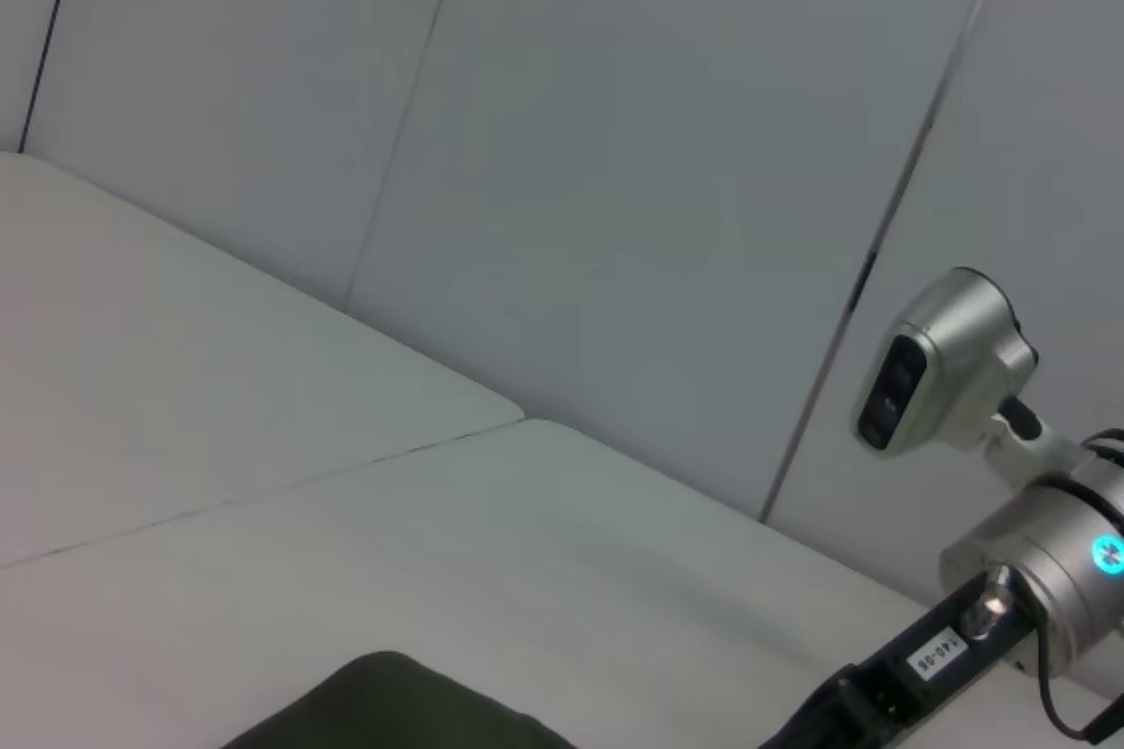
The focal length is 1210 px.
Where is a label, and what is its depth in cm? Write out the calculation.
Location: (945, 648)
Edge pixels: (916, 670), (959, 635)
Span in pixels = √((959 − 916)² + (670 − 635)²) = 55 px
True span ≈ 2.2 cm
Depth = focal length × true span / span in pixels = 1210 × 2.2 / 55 = 48.4 cm
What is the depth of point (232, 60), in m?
1.049
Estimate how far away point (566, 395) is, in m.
0.912
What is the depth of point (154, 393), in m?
0.704
